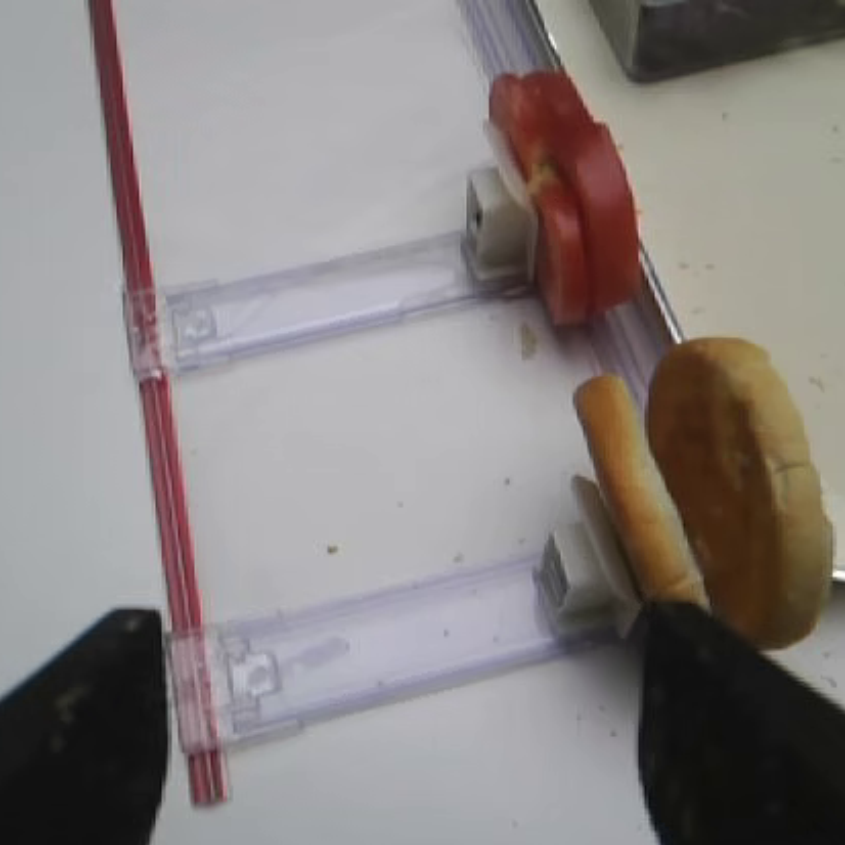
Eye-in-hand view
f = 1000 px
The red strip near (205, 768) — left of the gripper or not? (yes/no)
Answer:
Yes.
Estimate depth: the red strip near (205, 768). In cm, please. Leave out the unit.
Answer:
31.0
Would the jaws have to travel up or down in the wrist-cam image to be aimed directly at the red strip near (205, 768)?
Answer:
down
